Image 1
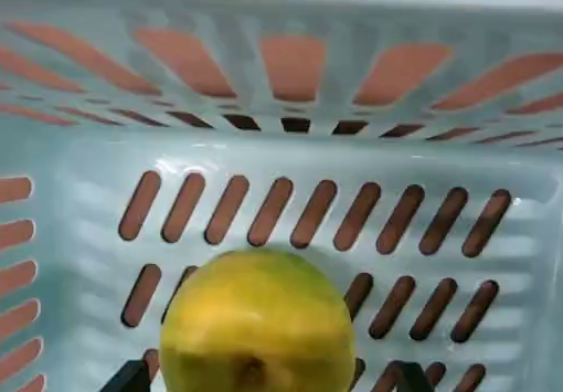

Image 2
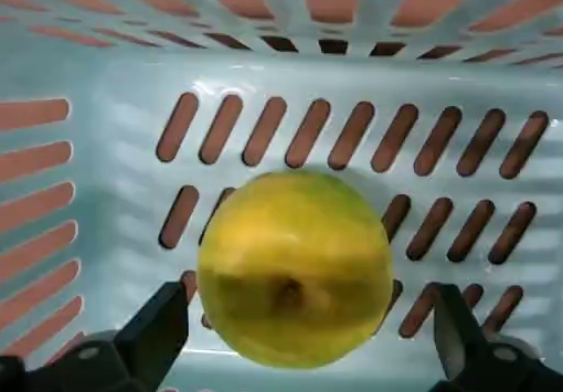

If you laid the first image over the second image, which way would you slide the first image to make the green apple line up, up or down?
up
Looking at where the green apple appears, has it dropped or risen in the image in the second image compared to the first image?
risen
